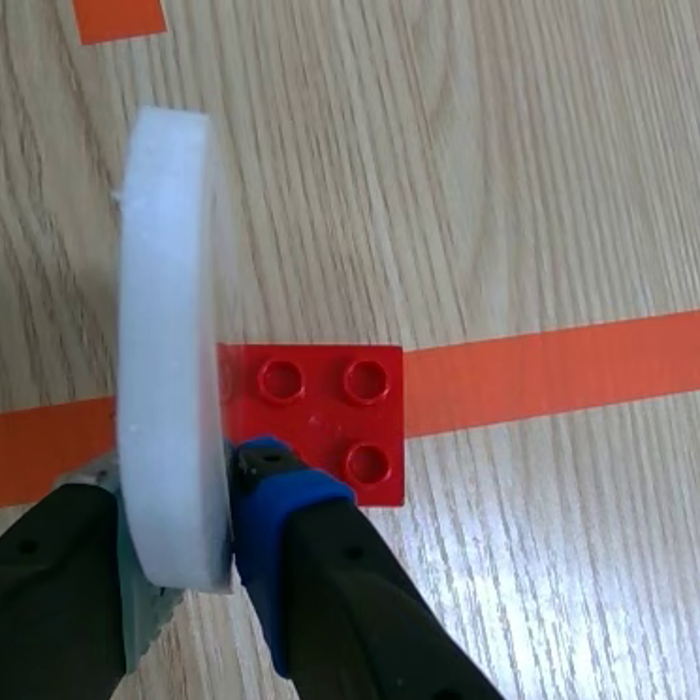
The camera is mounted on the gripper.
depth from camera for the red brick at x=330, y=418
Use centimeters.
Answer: Approximately 16.4 centimeters
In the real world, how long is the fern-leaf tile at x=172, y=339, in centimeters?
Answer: Approximately 6.2 centimeters
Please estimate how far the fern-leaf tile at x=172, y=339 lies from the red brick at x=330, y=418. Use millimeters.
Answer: Approximately 82 millimeters
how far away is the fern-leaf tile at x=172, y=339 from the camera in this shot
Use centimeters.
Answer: Approximately 8.6 centimeters
